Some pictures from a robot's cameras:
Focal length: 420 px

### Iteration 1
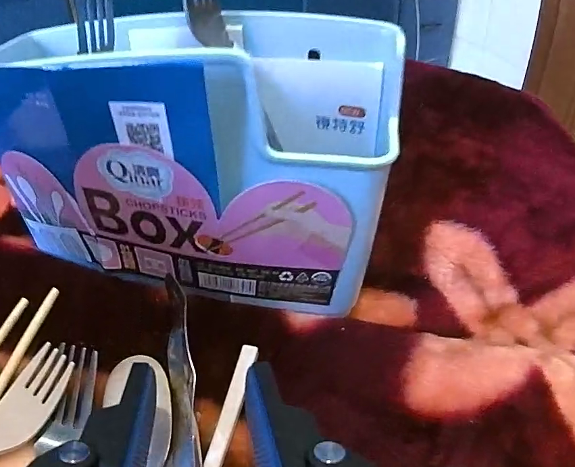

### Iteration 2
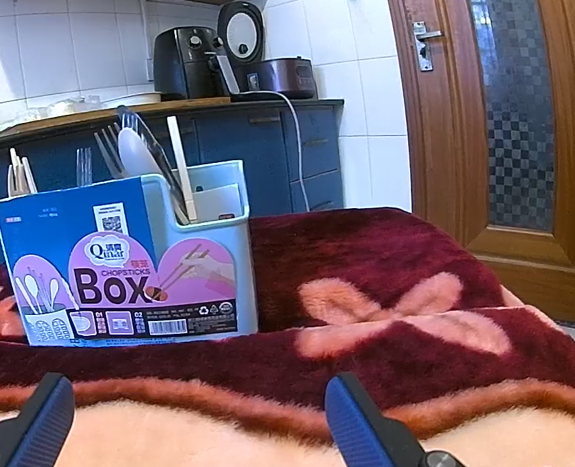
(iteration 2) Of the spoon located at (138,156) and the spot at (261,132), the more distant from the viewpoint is the spot at (261,132).
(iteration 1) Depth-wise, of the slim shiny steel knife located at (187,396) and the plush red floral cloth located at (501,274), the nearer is the slim shiny steel knife.
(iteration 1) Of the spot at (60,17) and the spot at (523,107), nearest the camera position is the spot at (523,107).
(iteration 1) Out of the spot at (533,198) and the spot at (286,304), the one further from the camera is the spot at (533,198).
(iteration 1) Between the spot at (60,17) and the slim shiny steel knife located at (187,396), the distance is 59.3 centimeters.
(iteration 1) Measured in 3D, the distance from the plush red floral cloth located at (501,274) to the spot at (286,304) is 13.1 centimeters.
